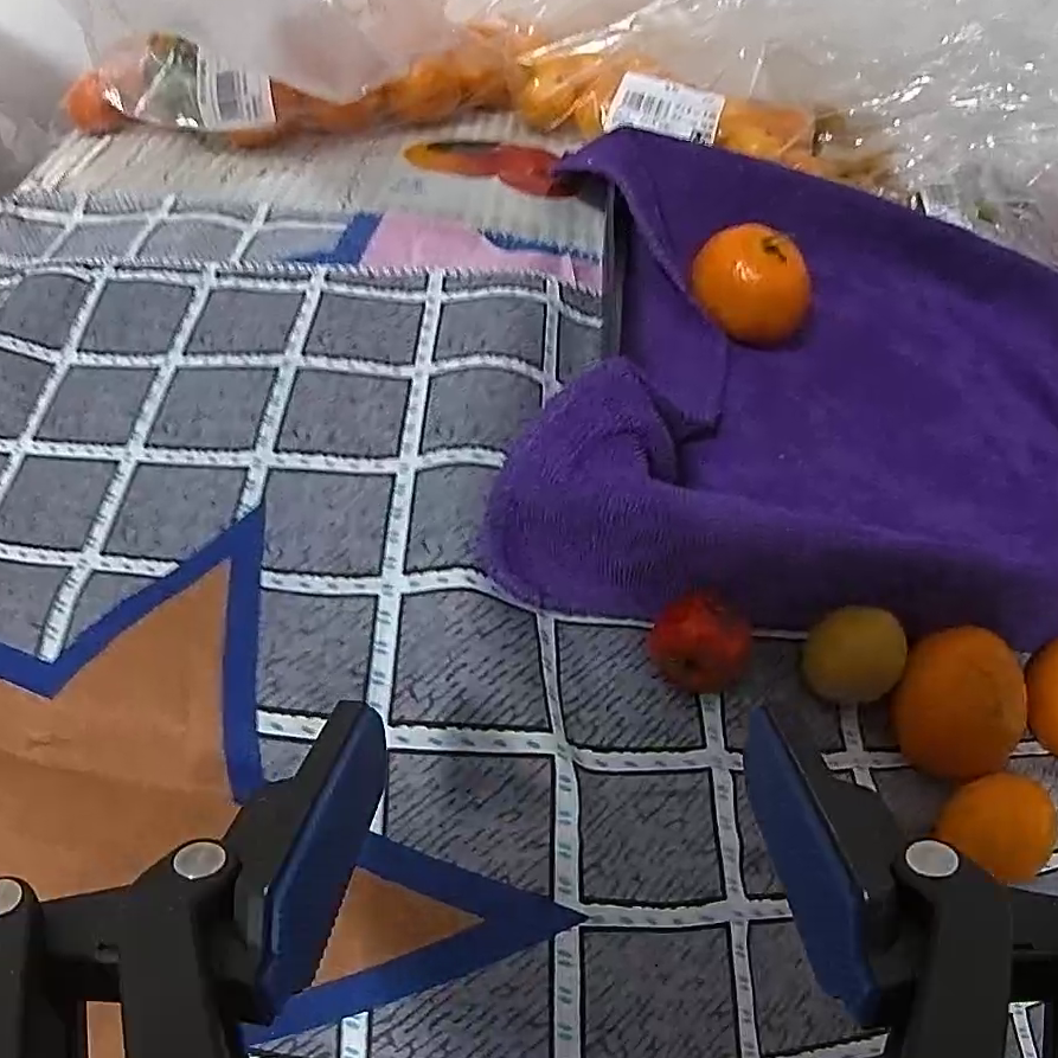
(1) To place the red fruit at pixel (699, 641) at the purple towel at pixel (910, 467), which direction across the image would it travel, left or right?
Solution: right
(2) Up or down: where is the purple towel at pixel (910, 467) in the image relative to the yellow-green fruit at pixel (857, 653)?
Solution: up
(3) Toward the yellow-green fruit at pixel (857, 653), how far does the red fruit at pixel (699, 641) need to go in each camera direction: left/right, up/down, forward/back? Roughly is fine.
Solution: right by 41 millimetres; down by 5 millimetres; forward by 3 millimetres
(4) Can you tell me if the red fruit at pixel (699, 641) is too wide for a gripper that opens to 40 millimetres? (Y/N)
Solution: N
